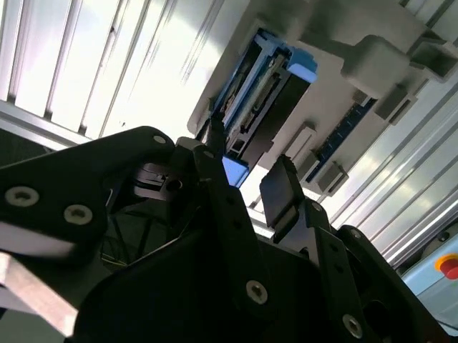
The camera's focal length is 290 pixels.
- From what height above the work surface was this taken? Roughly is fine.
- It's 32 cm up.
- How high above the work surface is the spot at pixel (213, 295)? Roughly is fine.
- Its height is 28 cm.
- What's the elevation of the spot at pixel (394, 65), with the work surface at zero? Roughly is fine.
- It's 15 cm up.
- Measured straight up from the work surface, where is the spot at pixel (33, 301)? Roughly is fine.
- Its height is 28 cm.
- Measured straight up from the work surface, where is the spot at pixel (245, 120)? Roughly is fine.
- It's 15 cm up.
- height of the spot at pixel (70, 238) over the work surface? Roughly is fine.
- It's 28 cm up.
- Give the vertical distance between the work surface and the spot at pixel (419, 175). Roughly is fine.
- It's 0 cm up.
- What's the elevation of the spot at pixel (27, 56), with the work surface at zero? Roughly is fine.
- Its height is 0 cm.
